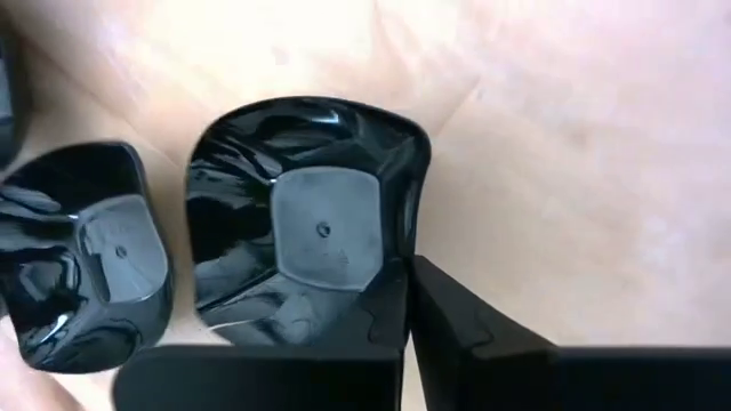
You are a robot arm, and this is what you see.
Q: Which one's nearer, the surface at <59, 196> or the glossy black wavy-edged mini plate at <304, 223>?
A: Should be the glossy black wavy-edged mini plate at <304, 223>.
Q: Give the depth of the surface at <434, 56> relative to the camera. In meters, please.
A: The camera is 0.122 meters from the surface at <434, 56>.
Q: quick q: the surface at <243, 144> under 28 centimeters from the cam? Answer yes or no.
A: yes
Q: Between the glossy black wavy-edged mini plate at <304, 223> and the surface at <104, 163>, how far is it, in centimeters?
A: Somewhere around 8.5 centimeters.
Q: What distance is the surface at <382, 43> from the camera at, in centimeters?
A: 12.6 centimeters.
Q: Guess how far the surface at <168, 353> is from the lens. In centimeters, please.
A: Somewhere near 3.4 centimeters.
